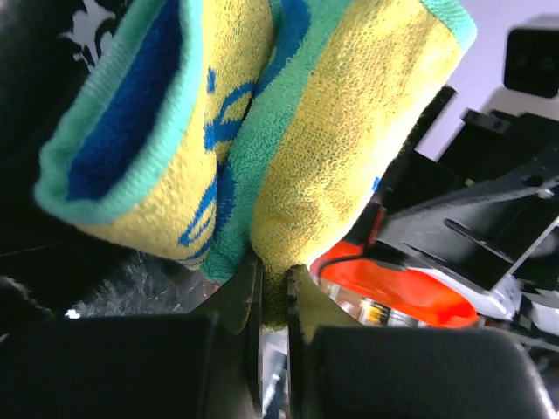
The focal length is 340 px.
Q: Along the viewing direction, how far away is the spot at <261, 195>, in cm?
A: 12.1 cm.
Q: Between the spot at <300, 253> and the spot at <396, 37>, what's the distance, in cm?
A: 7.5 cm.
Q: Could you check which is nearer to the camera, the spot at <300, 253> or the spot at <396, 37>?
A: The spot at <396, 37>.
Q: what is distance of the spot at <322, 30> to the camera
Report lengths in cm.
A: 10.6 cm.
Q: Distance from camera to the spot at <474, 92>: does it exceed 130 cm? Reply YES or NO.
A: NO.
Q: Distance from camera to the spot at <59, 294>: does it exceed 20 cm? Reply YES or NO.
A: NO.
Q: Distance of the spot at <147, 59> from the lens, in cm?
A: 7.2 cm.
